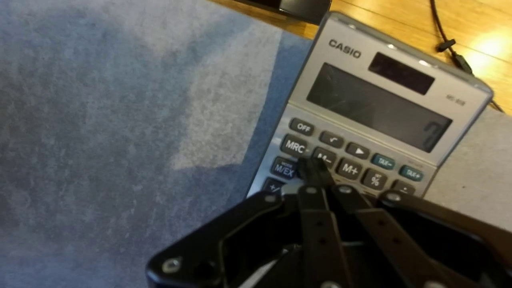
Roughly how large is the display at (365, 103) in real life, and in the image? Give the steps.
Actual span ≈ 8.2 cm
Endpoints: (315, 81), (440, 137)
Span in the image = √((440 - 315)² + (137 - 81)²) = 137 px
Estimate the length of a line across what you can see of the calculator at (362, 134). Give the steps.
Actual span ≈ 10.2 cm
Endpoints: (287, 101), (439, 169)
Span in the image = √((439 - 287)² + (169 - 101)²) = 167 px
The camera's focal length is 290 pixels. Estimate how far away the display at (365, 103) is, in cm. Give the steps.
Distance = focal length · actual span / span in the image = 290 · 8.2 / 137 = 17.4 cm
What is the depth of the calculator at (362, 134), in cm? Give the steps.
Distance = focal length · actual span / span in the image = 290 · 10.2 / 167 = 17.7 cm
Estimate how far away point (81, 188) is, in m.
0.182
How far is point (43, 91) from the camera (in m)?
0.173
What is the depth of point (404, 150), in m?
0.176
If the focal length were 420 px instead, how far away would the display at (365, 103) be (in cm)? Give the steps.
Distance = focal length · actual span / span in the image = 420 · 8.2 / 137 = 25.1 cm
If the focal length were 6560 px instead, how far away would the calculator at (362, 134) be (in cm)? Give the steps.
Distance = focal length · actual span / span in the image = 6560 · 10.2 / 167 = 400.7 cm
